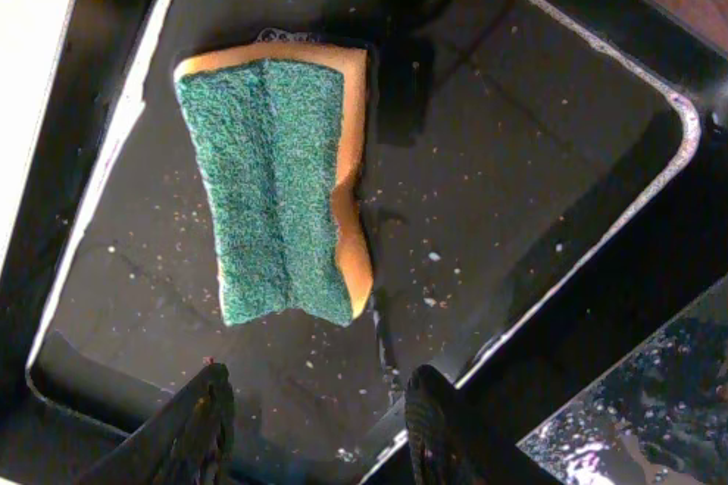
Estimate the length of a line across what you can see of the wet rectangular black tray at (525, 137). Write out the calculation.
True size: about 20.8 cm
Edge pixels: (18, 217), (616, 221)
Size in the image = sqrt((616 - 18)^2 + (221 - 217)^2) = 598 px
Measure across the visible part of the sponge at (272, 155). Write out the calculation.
True size: about 8.4 cm
Edge pixels: (270, 43), (275, 311)
Size in the image = sqrt((275 - 270)^2 + (311 - 43)^2) = 268 px
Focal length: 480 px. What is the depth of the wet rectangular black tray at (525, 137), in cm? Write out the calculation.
Distance = focal length * true size / size in the image = 480 * 20.8 / 598 = 16.7 cm
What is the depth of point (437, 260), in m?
0.187
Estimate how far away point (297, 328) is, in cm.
20.9
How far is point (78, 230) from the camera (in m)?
0.193
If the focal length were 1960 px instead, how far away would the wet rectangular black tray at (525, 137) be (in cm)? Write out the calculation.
Distance = focal length * true size / size in the image = 1960 * 20.8 / 598 = 68.2 cm
